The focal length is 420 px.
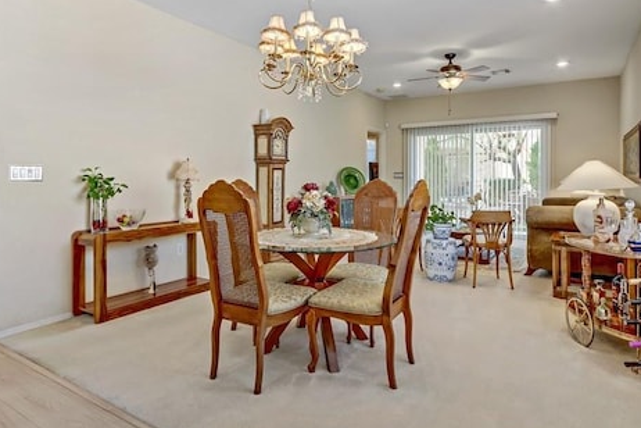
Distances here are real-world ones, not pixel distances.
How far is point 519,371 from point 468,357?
30 cm

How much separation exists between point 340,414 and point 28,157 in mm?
2895

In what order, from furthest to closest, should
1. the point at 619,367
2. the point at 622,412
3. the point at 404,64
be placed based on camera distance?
the point at 404,64 → the point at 619,367 → the point at 622,412

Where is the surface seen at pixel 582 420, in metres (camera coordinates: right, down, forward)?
(1.23, 0.96, 2.04)

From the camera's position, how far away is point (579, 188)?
361cm

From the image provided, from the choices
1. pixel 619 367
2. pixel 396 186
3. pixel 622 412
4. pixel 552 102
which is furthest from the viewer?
pixel 396 186

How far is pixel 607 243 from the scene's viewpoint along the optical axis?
3.11 metres

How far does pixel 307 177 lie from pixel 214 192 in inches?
156

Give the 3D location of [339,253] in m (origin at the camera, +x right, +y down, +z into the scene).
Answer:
(0.12, 0.24, 2.62)

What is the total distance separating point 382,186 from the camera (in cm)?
375

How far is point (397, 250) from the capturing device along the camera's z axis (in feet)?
7.67

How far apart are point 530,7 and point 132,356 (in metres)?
4.38

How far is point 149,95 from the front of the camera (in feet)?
13.0

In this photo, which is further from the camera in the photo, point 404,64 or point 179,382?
point 404,64

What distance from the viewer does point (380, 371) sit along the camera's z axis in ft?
8.42

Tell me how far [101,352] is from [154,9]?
3.09 metres

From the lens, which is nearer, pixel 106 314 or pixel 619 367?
pixel 619 367

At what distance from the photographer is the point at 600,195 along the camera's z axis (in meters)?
3.68

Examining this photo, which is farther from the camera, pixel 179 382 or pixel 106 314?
pixel 106 314

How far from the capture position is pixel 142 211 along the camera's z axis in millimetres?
3794

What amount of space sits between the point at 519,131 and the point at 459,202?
1.64 meters

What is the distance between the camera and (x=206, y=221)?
238 centimetres

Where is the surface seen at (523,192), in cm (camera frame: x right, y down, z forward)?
(357, -39, 731)
